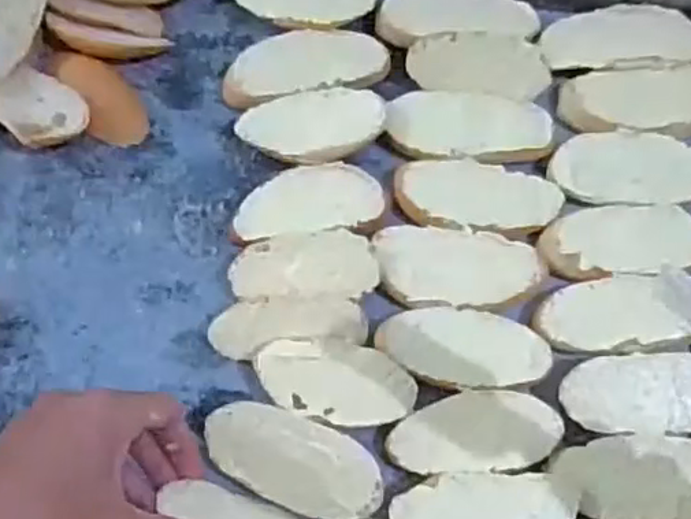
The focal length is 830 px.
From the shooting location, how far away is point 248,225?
455mm

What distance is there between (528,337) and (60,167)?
27.7cm

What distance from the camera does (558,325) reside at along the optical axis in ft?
1.437

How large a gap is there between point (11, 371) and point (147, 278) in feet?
0.283

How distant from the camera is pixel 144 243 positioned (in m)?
0.464

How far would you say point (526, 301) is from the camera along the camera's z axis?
446mm

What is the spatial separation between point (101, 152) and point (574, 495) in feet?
1.047

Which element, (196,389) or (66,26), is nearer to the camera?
(196,389)

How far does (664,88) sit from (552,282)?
13.4 centimetres

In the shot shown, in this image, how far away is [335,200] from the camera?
0.460 metres

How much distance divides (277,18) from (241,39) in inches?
1.00

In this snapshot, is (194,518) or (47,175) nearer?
(194,518)

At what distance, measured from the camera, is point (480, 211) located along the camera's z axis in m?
0.458

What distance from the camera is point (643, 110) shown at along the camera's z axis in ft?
1.568

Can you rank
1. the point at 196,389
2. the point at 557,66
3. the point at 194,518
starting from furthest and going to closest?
the point at 557,66
the point at 196,389
the point at 194,518

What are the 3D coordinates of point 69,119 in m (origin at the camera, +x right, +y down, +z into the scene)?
(-0.151, -0.075, 0.462)

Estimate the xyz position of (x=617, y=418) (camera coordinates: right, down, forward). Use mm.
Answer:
(138, 81, 416)

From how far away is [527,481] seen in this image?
400 millimetres

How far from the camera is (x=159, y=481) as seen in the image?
0.404 m

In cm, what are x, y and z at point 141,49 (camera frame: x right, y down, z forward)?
(-12.0, -12.1, 49.9)

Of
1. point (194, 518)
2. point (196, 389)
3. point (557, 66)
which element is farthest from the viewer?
point (557, 66)

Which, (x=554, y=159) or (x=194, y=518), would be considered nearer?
(x=194, y=518)

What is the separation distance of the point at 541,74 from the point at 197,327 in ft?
0.797
